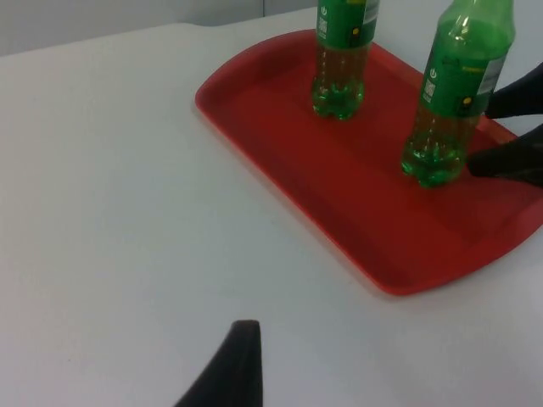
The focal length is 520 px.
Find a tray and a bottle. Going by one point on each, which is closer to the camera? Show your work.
Tray: pixel (416, 239), depth ≈ 49.4 cm
Bottle: pixel (473, 38), depth ≈ 41.8 cm
Comparison: 41.8 < 49.4
Closer to the camera: bottle
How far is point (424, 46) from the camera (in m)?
0.714
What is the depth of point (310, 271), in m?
0.469
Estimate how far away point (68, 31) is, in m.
0.694
